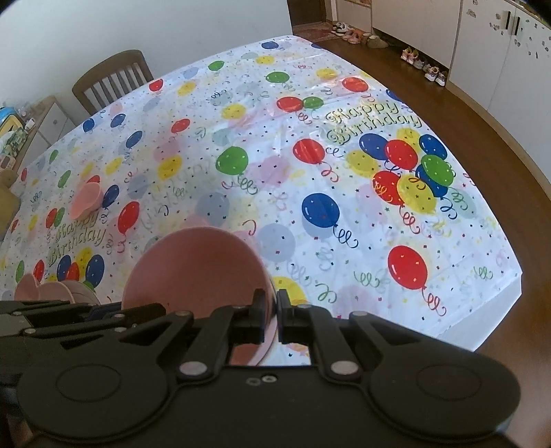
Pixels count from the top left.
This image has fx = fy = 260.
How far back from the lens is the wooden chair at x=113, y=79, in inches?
Measured from the camera, the wooden chair at x=113, y=79 is 36.7 inches away.
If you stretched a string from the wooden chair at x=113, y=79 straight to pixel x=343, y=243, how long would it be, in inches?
Taking depth into account, the wooden chair at x=113, y=79 and pixel x=343, y=243 are 53.1 inches apart.
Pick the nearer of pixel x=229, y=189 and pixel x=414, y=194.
In the depth comparison of pixel x=229, y=189 and pixel x=414, y=194, the closer one is pixel x=414, y=194.
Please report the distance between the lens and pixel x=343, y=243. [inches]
Pixel x=343, y=243 is at a depth of 10.0 inches.
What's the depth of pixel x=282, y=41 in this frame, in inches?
The distance from the camera to pixel x=282, y=41 is 20.1 inches.
